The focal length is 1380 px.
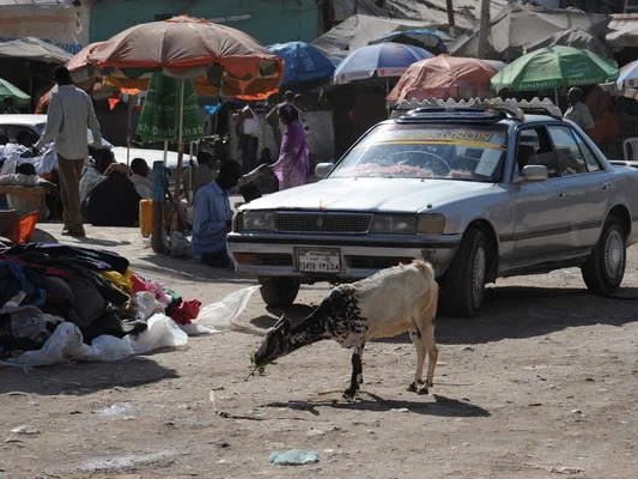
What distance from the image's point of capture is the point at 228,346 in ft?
31.0

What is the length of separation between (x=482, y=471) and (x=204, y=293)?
6634 millimetres

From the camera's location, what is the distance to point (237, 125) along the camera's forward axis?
2842cm

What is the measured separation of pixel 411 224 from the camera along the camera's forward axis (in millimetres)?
9979

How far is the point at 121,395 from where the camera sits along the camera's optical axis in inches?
300

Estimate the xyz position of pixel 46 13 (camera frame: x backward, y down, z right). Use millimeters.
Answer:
(-10034, -1641, -1984)

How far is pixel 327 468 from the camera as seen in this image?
5.88m

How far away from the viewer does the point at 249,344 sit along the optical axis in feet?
31.4

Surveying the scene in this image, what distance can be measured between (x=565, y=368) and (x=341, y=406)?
193 centimetres

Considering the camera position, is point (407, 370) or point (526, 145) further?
point (526, 145)

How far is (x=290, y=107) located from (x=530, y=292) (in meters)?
5.79

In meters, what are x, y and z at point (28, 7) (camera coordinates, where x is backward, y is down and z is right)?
(-9.92, -1.66, -2.09)

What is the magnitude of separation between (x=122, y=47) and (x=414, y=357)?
22.5ft

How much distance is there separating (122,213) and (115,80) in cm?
218

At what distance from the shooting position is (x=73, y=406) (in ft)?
23.9

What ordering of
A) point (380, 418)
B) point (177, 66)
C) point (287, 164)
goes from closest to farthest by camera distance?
1. point (380, 418)
2. point (177, 66)
3. point (287, 164)

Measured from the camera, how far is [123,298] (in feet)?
30.4

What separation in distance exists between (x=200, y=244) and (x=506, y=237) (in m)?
4.24

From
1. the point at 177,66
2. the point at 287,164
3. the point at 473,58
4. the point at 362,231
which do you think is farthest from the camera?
the point at 473,58

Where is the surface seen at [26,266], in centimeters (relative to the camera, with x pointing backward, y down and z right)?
(-892, 17, -189)

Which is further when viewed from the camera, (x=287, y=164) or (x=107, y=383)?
(x=287, y=164)

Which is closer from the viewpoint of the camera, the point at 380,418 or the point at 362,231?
the point at 380,418

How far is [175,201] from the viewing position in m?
15.6
